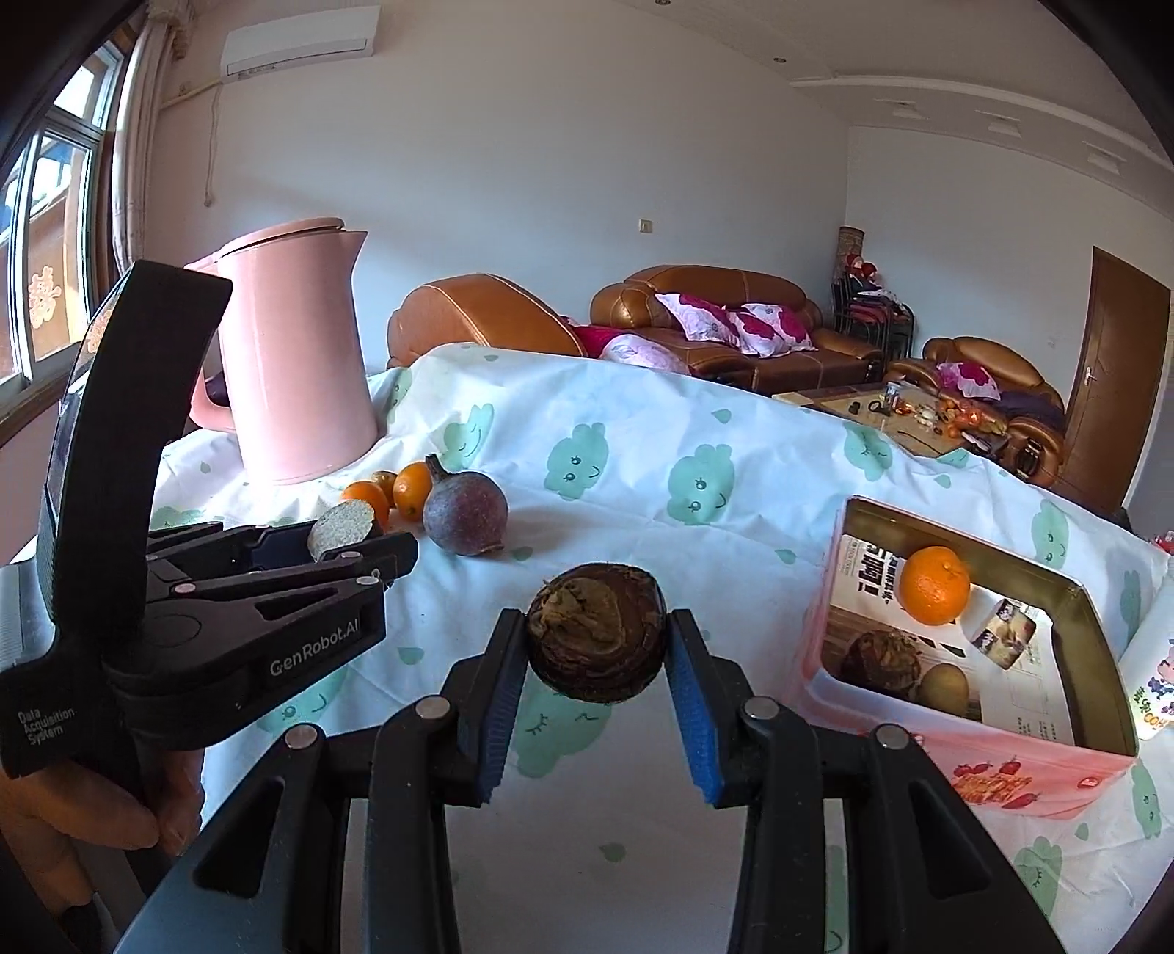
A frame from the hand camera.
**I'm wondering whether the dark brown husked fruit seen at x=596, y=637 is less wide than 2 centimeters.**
nope

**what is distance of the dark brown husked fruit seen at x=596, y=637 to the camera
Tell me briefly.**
10.5 centimeters or so.

